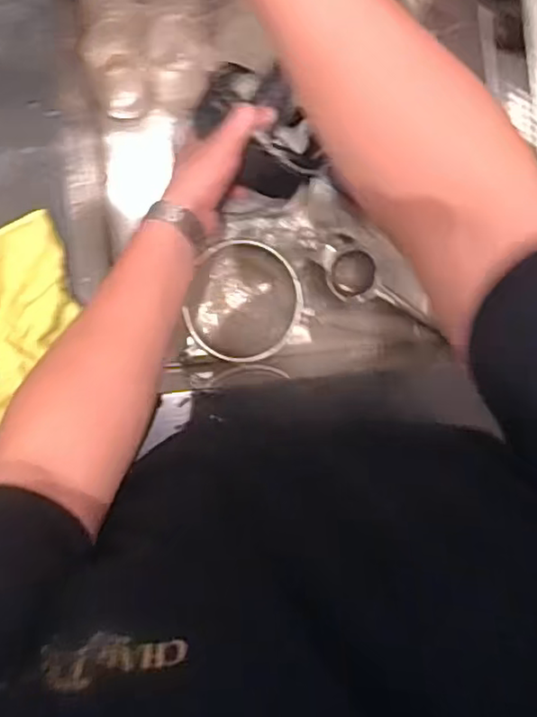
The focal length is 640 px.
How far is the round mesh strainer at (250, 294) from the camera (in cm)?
85.2
